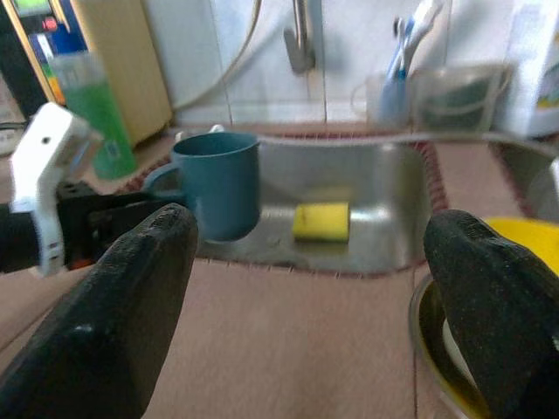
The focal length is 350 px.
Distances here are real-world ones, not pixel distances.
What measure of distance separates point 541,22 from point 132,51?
0.592 m

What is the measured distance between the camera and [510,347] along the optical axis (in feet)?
0.213

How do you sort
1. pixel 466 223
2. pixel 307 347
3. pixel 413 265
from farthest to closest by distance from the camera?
pixel 413 265, pixel 307 347, pixel 466 223

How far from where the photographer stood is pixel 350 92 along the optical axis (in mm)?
621

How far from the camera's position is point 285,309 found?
265mm

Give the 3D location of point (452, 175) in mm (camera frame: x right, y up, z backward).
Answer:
(205, 36, -423)

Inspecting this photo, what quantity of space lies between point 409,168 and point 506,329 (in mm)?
487

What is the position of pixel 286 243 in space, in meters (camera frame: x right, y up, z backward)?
(0.008, -0.067, -0.614)

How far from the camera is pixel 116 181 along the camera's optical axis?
1.717 ft

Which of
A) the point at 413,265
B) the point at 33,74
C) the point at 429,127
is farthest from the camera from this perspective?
the point at 33,74

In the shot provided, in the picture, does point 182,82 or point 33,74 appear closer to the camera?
point 33,74

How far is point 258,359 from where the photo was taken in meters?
0.230

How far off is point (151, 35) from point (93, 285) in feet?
2.369

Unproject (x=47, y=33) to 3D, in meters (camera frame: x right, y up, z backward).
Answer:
(-0.352, 0.258, -0.525)

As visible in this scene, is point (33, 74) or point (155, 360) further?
point (33, 74)

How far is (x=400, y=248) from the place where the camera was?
0.533 m

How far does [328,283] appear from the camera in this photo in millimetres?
284

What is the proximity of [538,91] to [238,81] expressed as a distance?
1.551 feet

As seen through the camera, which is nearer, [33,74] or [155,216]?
[155,216]

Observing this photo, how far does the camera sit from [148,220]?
8.7cm

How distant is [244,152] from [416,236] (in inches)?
10.82

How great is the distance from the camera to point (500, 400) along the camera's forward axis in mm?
69

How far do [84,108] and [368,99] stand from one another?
42.2cm
